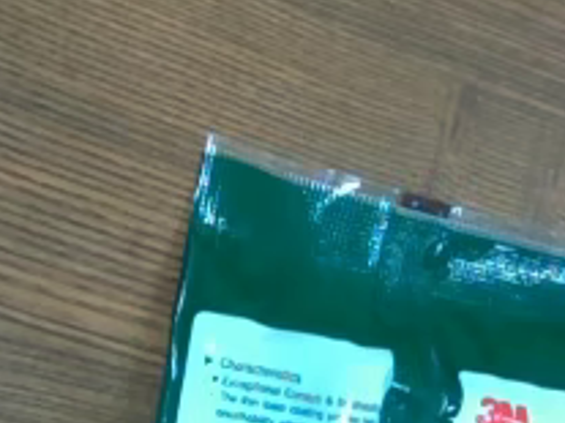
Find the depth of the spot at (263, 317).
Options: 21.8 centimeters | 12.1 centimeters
21.8 centimeters

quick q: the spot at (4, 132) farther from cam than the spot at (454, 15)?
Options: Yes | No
No

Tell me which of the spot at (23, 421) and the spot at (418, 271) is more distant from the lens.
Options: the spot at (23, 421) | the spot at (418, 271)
the spot at (418, 271)

